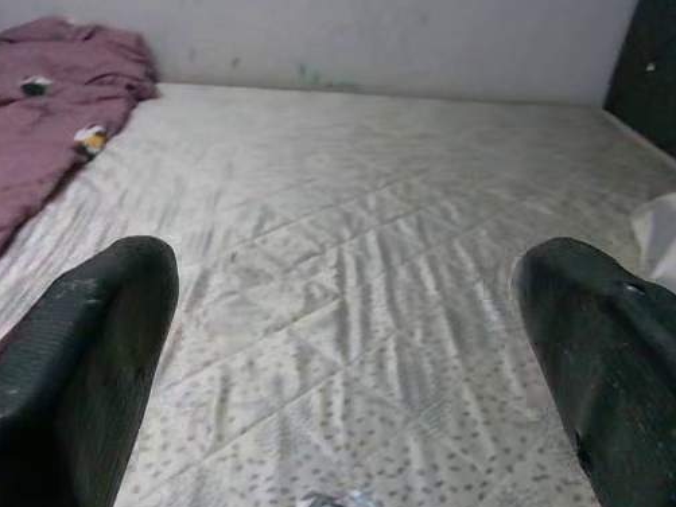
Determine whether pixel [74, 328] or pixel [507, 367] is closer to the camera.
Pixel [74, 328].
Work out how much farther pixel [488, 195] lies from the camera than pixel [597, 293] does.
Approx. 95.2 centimetres.
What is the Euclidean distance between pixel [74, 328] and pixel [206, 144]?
Approx. 111.2 centimetres.
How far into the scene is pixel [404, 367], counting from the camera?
Approx. 64.3 centimetres.
